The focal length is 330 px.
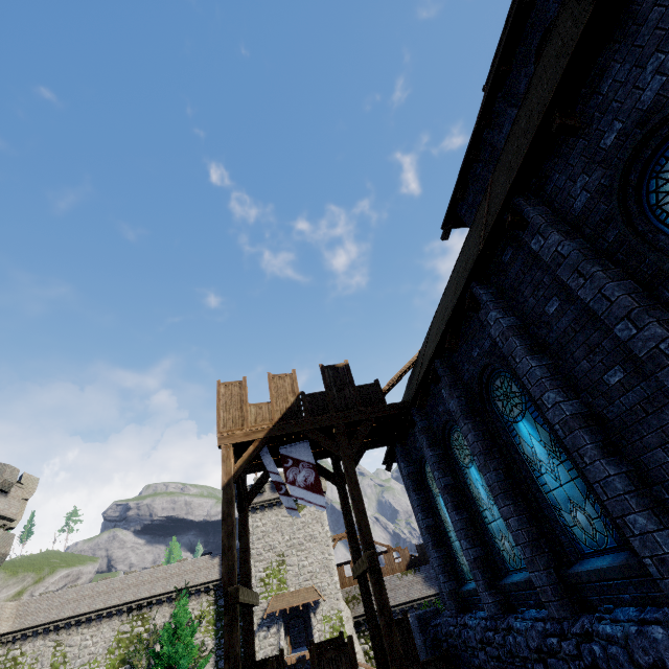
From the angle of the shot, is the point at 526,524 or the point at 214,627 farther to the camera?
the point at 214,627

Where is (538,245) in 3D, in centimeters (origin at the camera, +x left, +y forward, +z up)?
(-339, 555, 148)

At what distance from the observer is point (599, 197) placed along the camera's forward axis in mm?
4902

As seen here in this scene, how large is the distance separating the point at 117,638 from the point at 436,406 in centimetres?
4571

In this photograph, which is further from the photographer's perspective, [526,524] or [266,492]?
[266,492]

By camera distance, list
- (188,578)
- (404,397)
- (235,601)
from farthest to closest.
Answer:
(188,578) > (404,397) > (235,601)

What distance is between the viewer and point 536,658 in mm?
6750

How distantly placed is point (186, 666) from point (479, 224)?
27416 millimetres

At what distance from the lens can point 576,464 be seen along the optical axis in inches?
228

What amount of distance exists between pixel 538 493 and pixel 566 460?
1209mm

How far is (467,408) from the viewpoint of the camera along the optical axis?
8.83 m

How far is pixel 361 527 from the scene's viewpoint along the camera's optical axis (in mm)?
9695

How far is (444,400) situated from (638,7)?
8763mm

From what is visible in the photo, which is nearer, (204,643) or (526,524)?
(526,524)

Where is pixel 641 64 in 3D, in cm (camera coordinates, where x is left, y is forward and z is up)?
(-383, 418, 337)

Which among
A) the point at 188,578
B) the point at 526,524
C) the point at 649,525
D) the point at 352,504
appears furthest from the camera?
the point at 188,578

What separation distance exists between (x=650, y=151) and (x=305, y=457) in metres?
11.2

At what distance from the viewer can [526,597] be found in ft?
25.6

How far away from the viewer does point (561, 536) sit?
6477mm

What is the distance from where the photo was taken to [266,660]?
33.1 feet

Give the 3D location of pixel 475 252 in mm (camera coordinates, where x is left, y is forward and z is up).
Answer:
(-3264, 7766, 1905)

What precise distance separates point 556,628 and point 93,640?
4813 centimetres

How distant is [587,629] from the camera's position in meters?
5.84
